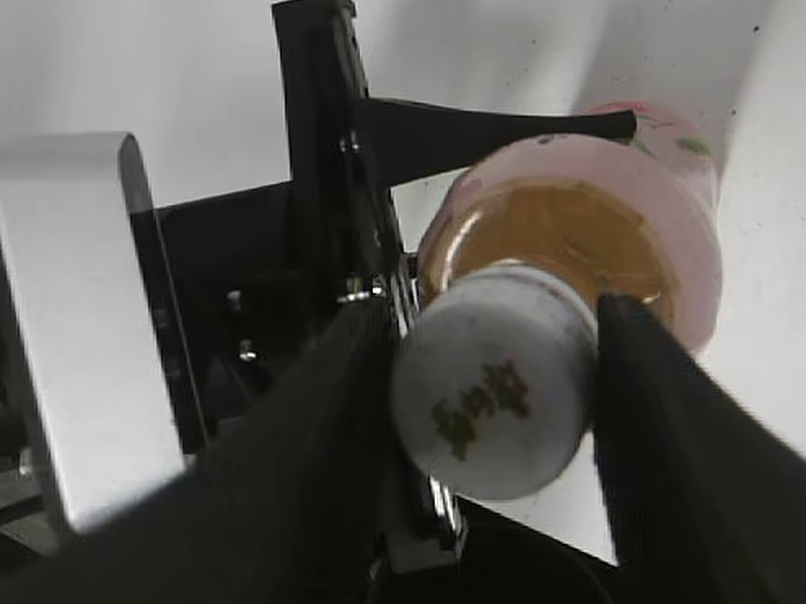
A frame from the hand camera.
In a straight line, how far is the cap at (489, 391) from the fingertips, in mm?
16 mm
